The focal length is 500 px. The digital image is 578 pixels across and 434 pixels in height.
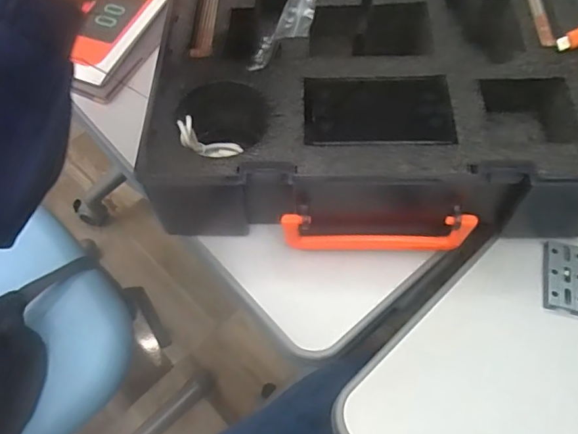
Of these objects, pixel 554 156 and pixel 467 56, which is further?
pixel 467 56

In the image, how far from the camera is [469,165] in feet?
1.008

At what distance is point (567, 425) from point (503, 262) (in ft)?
0.348

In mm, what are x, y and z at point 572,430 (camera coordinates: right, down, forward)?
(169, 127, 308)

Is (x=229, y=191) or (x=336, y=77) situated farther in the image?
(x=336, y=77)

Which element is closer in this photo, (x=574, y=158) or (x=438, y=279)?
(x=574, y=158)

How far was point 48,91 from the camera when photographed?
0.834 ft

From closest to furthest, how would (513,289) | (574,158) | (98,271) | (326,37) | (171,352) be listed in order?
(574,158) → (513,289) → (326,37) → (98,271) → (171,352)

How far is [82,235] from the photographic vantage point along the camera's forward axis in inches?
40.83

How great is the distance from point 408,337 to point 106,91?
1.023 ft

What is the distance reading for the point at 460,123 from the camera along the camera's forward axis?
323mm

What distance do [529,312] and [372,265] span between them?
0.105m

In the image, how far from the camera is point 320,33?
0.412 m

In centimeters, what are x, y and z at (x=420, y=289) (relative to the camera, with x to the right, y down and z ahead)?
(8.8, 4.9, 34.3)

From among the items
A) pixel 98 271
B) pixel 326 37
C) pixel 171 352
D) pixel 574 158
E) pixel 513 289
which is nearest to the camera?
pixel 574 158

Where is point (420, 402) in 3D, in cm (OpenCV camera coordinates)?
(8.1, 11.4, 31.4)

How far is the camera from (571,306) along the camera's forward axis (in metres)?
0.332

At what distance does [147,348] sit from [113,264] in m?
0.211

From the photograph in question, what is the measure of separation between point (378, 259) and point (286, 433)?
19.9 cm

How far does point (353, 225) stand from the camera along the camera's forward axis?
13.37 inches

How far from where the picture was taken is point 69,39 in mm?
271

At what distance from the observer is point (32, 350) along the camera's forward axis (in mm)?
556

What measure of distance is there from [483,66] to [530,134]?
5.7 cm
